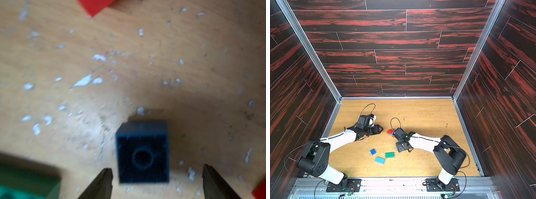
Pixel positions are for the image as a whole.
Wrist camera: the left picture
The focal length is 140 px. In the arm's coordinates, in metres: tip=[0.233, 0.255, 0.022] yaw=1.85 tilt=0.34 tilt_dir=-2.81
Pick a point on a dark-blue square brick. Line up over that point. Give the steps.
Dark-blue square brick: at (143, 152)
Spot straight below the gripper: (154, 175)
Offset right in the picture ~ -0.007 m
Offset up in the picture ~ 0.016 m
Picture right, in the arm's axes = (cos(yaw), sin(yaw)) = (cos(1.85), sin(1.85)) = (-0.276, 0.961)
Picture up, in the arm's axes = (-sin(yaw), cos(yaw)) = (-0.961, -0.276)
Move = offset right * picture right + offset up * picture up = -0.007 * (-0.276, 0.961) + 0.016 * (-0.961, -0.276) = (-0.013, -0.011) m
New position = tip + move = (0.233, 0.255) + (-0.013, -0.011) = (0.220, 0.244) m
Length of the move = sqrt((-0.013)**2 + (-0.011)**2) = 0.017 m
Lined up before moving (within 0.02 m)? 0.017 < 0.02, so yes
